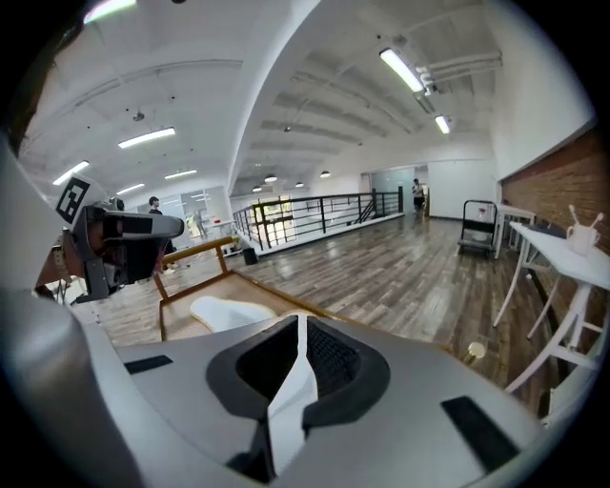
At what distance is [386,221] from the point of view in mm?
4474

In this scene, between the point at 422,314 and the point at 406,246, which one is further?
the point at 406,246

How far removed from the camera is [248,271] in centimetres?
214.9

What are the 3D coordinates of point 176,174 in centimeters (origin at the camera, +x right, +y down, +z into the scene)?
(-458.5, -263.2, 393.1)

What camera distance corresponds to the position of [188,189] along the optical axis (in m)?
4.765

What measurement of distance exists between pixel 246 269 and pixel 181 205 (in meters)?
5.290

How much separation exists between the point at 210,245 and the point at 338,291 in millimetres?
1240

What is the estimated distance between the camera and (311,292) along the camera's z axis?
144.1 centimetres

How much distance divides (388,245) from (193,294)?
2.754 m

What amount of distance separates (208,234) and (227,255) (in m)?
3.806

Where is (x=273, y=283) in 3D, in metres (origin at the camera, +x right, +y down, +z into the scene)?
(-0.353, 0.453, 1.705)

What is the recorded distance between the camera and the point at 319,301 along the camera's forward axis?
1.271m

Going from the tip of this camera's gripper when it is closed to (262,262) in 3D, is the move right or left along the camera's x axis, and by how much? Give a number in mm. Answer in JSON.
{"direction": "left", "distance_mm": 681}

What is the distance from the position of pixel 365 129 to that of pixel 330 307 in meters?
5.854

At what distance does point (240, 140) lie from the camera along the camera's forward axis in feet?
6.701

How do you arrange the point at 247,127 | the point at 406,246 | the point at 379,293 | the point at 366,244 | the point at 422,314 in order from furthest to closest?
the point at 366,244, the point at 406,246, the point at 247,127, the point at 379,293, the point at 422,314

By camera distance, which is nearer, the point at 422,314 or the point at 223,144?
the point at 422,314

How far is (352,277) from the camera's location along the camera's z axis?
157.7cm

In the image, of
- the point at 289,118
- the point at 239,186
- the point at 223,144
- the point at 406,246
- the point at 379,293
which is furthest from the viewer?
the point at 239,186

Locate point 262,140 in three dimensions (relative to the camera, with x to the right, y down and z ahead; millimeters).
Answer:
(-1442, -3890, 4462)

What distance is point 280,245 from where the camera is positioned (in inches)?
117.42

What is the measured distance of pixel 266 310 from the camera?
293mm

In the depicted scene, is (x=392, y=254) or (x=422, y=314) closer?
(x=422, y=314)

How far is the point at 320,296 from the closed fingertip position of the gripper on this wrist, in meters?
1.322

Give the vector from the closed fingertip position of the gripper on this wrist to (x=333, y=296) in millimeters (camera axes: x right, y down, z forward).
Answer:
(303, 427, 1201)

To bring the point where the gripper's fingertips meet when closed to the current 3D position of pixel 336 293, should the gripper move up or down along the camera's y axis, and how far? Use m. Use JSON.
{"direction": "down", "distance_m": 0.407}

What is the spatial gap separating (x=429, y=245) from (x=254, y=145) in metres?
6.121
